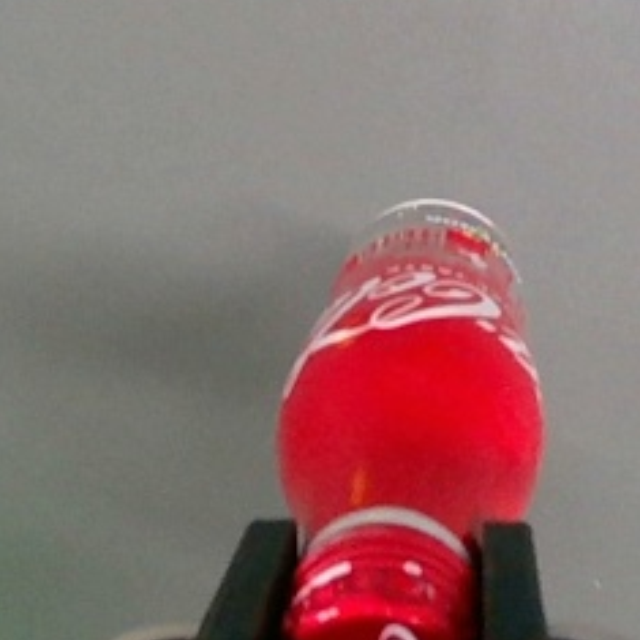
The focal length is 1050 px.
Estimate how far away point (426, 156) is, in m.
0.468
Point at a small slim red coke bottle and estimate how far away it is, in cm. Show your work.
Location: (412, 404)
Endpoints: (283, 487), (531, 492)
Span in the image = sqrt((531 - 283)^2 + (492 - 487)^2) = 248 px
Actual span: about 4.0 cm
Distance = focal length * actual span / span in the image = 1050 * 4.0 / 248 = 16.9 cm
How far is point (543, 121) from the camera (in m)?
0.464
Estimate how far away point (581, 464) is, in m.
0.496
